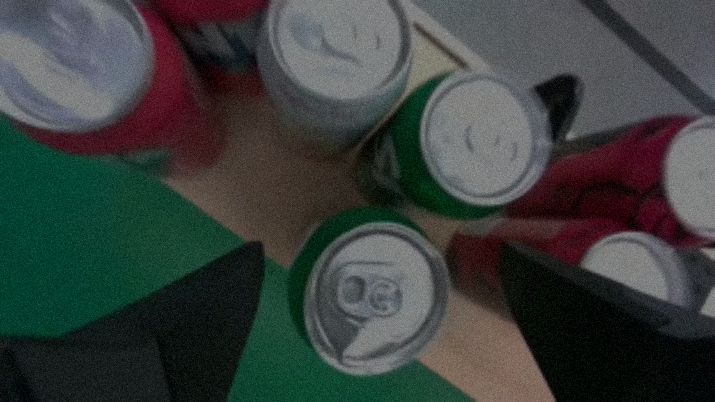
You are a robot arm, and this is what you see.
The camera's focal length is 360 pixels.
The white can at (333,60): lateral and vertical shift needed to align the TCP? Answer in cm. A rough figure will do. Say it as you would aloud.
two centimetres left, then six centimetres up

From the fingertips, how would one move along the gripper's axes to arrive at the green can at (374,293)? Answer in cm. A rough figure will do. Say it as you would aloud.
zero centimetres left, then two centimetres down, then two centimetres forward

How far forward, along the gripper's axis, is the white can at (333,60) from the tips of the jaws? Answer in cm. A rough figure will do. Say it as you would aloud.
five centimetres

